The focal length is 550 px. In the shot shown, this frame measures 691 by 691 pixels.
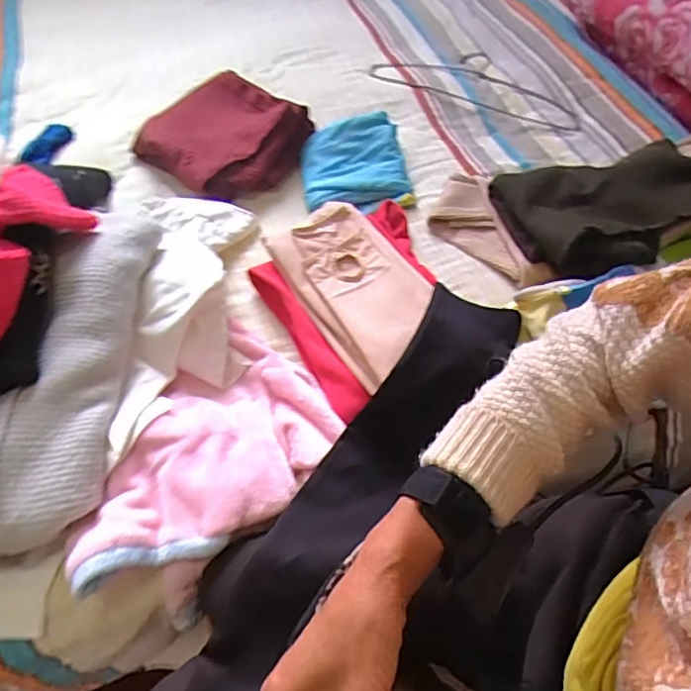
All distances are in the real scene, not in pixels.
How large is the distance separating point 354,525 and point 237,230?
439 millimetres

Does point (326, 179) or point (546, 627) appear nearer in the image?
point (546, 627)

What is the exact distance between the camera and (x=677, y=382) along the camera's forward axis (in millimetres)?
335

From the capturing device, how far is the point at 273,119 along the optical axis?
82.2 centimetres

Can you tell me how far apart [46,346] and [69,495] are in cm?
15.9

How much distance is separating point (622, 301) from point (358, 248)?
1.312ft

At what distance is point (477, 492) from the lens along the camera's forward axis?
0.330 meters

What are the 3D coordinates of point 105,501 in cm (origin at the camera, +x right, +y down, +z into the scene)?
(-23.5, 15.3, 54.2)

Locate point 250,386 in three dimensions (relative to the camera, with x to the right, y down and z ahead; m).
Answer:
(-0.110, 0.048, 0.643)

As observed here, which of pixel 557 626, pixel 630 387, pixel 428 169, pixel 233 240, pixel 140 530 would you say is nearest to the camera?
pixel 630 387

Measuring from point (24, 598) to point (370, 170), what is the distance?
2.181 ft

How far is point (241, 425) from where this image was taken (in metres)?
0.586

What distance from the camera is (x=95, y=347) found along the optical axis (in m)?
0.575

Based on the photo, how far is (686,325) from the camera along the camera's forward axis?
0.990 ft

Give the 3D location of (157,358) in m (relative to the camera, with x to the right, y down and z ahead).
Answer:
(-0.215, 0.015, 0.636)

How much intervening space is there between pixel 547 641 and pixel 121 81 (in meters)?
1.241

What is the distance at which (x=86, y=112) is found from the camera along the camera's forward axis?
0.898 meters

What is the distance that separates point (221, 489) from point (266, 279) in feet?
0.923

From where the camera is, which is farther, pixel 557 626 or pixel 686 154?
pixel 686 154

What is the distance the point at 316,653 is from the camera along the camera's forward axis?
0.292 metres

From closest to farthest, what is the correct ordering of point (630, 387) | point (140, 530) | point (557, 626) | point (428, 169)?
1. point (630, 387)
2. point (557, 626)
3. point (140, 530)
4. point (428, 169)

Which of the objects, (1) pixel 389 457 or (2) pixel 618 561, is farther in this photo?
(1) pixel 389 457

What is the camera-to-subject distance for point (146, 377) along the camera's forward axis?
611 mm
